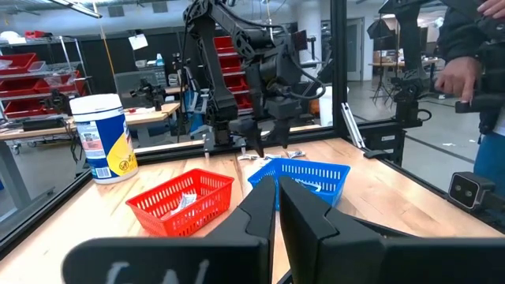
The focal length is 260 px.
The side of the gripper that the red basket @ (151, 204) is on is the left.
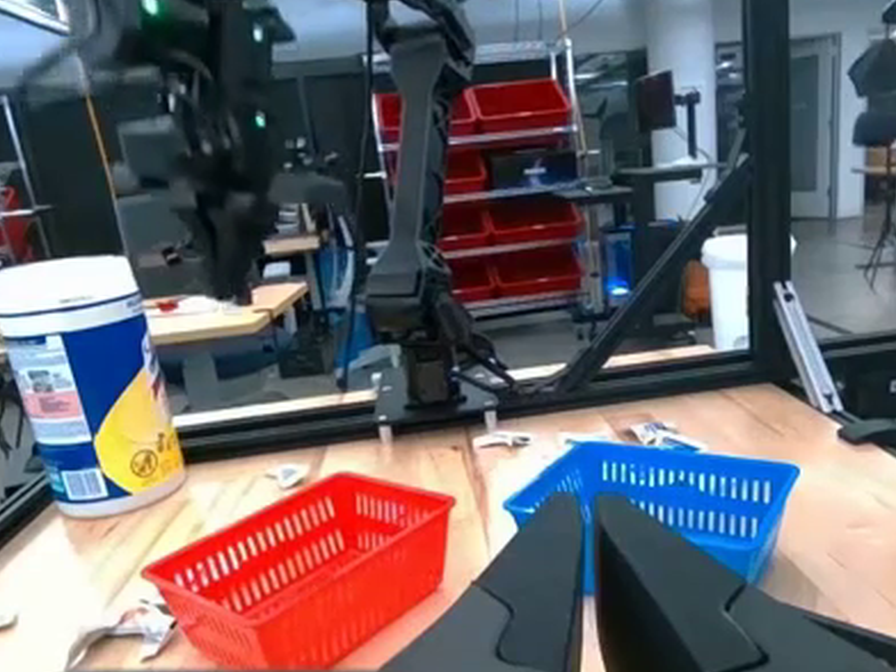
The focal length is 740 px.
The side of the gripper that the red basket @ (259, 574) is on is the left.
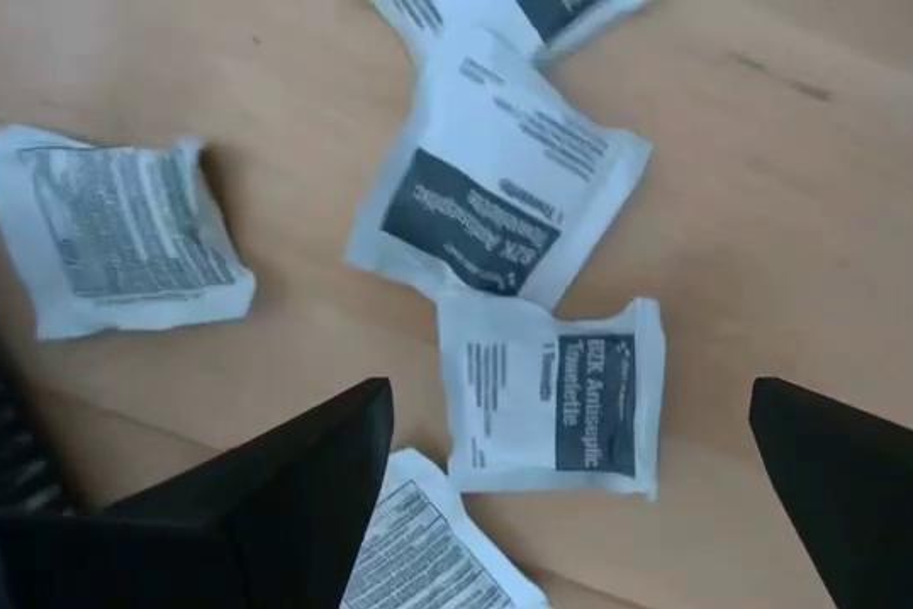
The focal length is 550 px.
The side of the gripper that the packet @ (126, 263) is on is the left.
